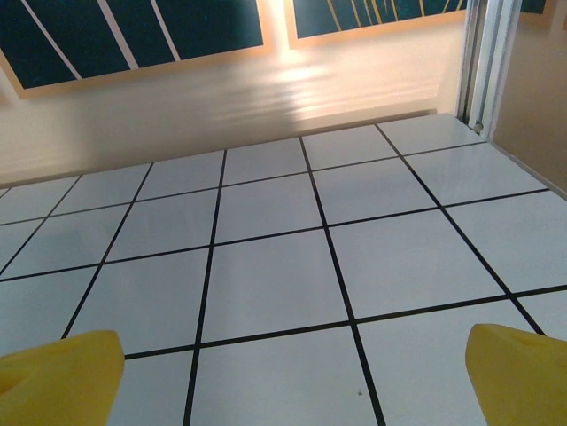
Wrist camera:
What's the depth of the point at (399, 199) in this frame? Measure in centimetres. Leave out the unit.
31.8
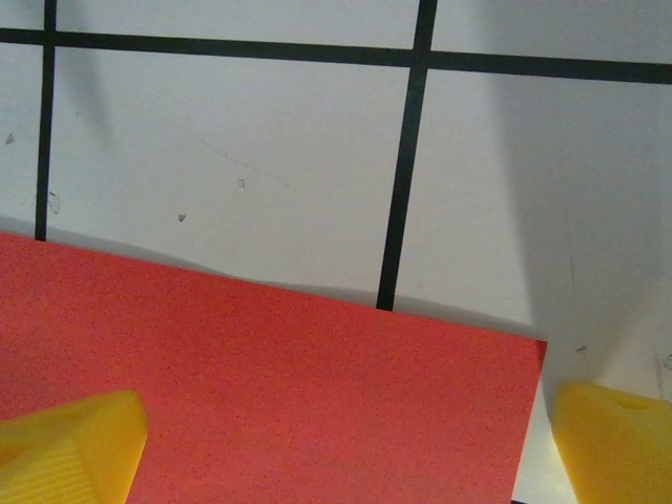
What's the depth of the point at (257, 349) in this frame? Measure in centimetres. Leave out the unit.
10.7
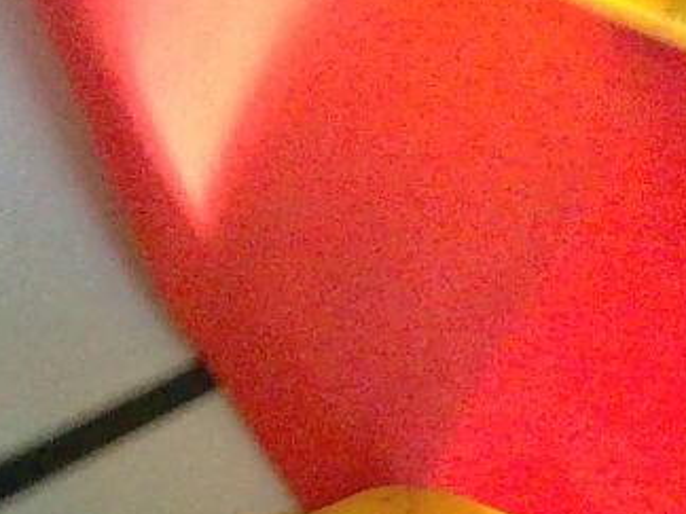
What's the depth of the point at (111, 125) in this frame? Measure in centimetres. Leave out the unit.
6.9
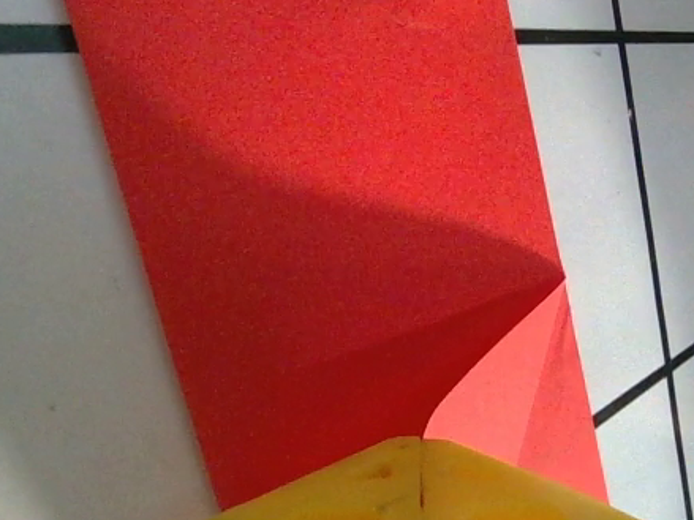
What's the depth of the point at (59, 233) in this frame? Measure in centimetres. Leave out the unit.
8.9
